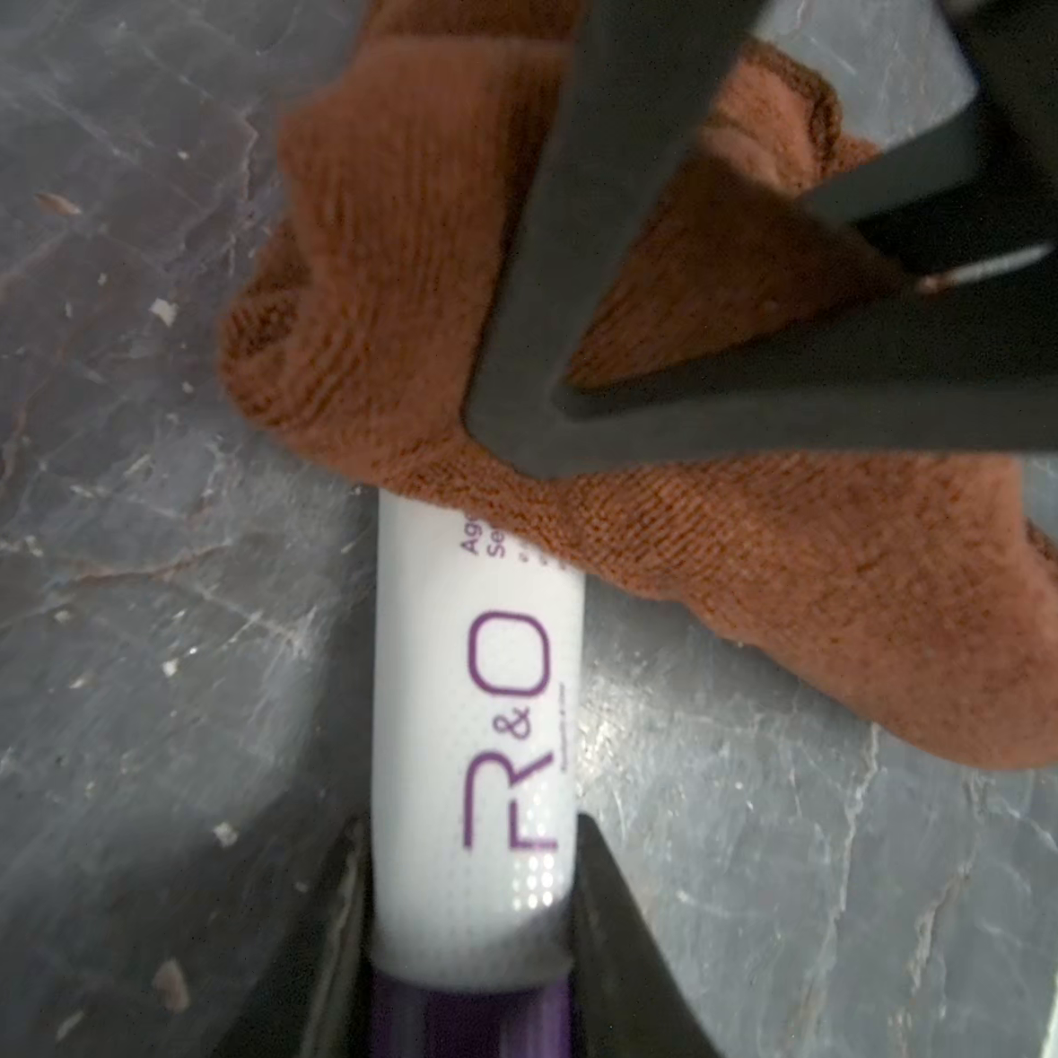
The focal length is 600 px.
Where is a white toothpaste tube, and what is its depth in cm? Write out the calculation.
Position in the image: (477, 648)
Opposite edges: (374, 740), (570, 747)
Apparent size = sqrt((570 - 374)**2 + (747 - 740)**2) = 196 px
Physical size ~ 2.7 cm
Depth = focal length * physical size / apparent size = 600 * 2.7 / 196 = 8.3 cm
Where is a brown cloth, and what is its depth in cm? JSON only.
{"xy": [872, 566], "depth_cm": 8.2}
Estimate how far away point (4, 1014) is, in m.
0.080
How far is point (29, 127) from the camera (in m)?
0.109
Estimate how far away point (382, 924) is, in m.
0.076
